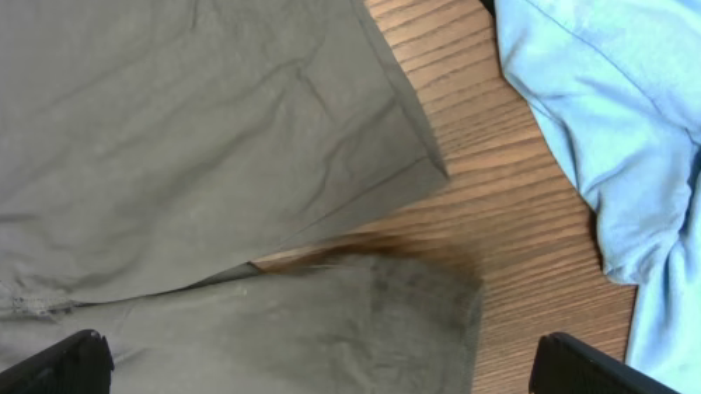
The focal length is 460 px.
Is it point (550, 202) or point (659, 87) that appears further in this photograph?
point (550, 202)

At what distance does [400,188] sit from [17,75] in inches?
10.80

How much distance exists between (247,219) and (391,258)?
9.9 cm

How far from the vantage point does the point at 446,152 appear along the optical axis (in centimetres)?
29.4

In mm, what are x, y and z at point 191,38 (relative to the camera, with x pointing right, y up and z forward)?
(-105, 105, 292)

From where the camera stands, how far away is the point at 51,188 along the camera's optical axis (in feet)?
1.000

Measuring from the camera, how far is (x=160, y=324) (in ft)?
1.012

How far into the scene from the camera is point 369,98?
0.292 m

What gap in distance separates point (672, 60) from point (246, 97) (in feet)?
0.801

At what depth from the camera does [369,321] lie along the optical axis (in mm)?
307

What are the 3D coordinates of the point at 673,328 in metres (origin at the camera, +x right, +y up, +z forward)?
(0.199, -0.081, 0.294)

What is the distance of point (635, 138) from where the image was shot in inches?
10.90

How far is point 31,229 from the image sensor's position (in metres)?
0.308

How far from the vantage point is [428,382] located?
31.0cm

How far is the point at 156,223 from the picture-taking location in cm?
30.5

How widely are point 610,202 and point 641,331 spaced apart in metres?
0.089

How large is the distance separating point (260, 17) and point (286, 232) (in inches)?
5.56

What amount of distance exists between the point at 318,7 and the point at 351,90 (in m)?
0.057

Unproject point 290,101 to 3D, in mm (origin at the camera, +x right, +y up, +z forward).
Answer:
(-39, 62, 294)

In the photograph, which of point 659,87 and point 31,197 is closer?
point 659,87

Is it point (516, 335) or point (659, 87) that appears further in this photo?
point (516, 335)
